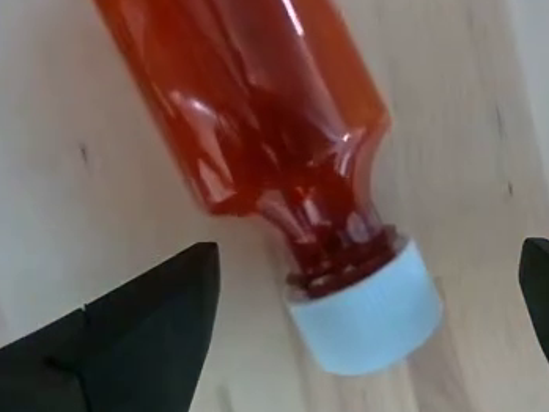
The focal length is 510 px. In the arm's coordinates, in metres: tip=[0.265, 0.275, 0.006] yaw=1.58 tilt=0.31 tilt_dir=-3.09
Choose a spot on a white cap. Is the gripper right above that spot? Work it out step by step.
White cap: pixel (372, 321)
Spot straight below the gripper: (384, 269)
Error right in the image ≈ -0.003 m
Error up in the image ≈ -0.009 m
Image right, in the arm's axes = (cos(yaw), sin(yaw)) = (cos(1.58), sin(1.58)) = (-0.009, 1.000)
Image up, in the arm's axes = (-sin(yaw), cos(yaw)) = (-1.000, -0.009)
Move = error right × image right + error up × image up = -0.003 × (-0.009, 1.000) + (-0.009) × (-1.000, -0.009) = (0.009, -0.003) m
Target = tip + move = (0.265, 0.275) + (0.009, -0.003) = (0.274, 0.272) m
Distance to move = √(0.009² + (-0.003)²) = 0.009 m
Lined up (within 0.02 m)? 0.009 < 0.02, so yes
